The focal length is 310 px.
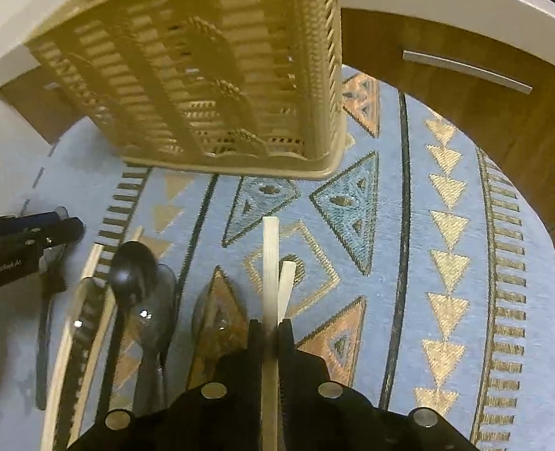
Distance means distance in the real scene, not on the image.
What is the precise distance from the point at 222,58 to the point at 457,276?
17.1cm

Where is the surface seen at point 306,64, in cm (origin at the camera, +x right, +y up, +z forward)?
(1.3, 7.1, 12.2)

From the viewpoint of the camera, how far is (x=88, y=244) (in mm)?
213

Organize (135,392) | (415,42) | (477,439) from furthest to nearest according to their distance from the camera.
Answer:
1. (415,42)
2. (135,392)
3. (477,439)

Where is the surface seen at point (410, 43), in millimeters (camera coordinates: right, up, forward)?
(120, 169, 227)

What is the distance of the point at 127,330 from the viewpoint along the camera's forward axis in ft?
0.578

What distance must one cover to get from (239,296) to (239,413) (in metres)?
0.110

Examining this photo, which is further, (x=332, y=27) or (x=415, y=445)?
(x=332, y=27)

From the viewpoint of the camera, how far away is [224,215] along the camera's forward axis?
0.200 metres

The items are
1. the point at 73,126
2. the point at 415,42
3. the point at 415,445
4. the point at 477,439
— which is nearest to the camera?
the point at 415,445

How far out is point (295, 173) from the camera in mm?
200

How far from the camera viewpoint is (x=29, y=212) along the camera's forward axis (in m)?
0.249

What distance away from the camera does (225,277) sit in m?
0.182

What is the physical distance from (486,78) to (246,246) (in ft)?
0.910

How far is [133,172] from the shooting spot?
0.770ft

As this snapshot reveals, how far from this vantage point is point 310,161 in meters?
0.189

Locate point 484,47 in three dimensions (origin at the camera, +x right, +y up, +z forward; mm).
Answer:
(186, 168, 197)

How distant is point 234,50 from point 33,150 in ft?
1.911

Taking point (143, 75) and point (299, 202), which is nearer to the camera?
point (143, 75)

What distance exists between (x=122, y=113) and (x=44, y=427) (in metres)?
0.246

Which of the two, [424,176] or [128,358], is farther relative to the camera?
[424,176]

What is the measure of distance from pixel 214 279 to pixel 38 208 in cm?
22.4

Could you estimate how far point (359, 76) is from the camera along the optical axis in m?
0.240
